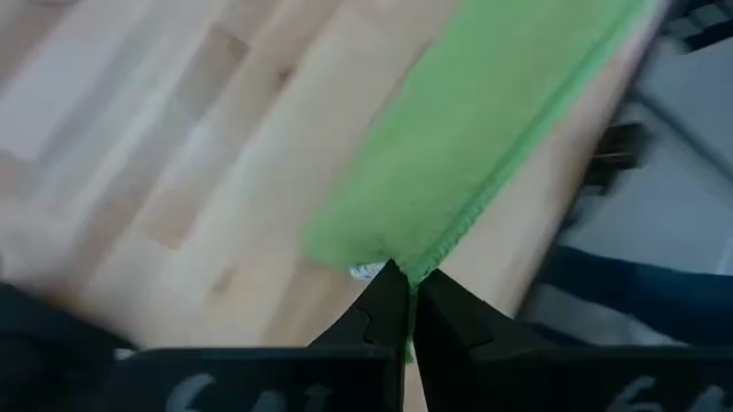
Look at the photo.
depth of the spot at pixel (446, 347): 6.8 cm.
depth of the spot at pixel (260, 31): 33.9 cm.
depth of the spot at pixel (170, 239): 31.6 cm.
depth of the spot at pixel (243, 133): 33.3 cm.
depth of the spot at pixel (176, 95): 32.0 cm.
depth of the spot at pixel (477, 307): 7.2 cm.
